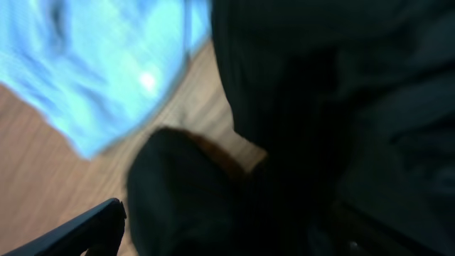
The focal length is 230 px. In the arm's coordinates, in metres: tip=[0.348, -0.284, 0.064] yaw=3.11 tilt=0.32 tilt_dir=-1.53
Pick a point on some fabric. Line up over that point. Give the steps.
Fabric: pixel (95, 53)
Going straight down, the gripper lands at: (228, 164)
Error right in the image ≈ -0.094 m
Error up in the image ≈ 0.079 m
Image right, in the arm's axes = (cos(yaw), sin(yaw)) = (cos(3.11), sin(3.11)) = (-1.000, 0.032)
Image up, in the arm's axes = (-sin(yaw), cos(yaw)) = (-0.032, -1.000)
Move = error right × image right + error up × image up = -0.094 × (-1.000, 0.032) + 0.079 × (-0.032, -1.000) = (0.091, -0.082) m
Target = tip + move = (0.348, -0.284) + (0.091, -0.082) = (0.439, -0.366) m
Length of the move = √(0.091² + (-0.082)²) = 0.122 m
Lined up before moving (within 0.02 m)? 0.122 ≥ 0.02, so no
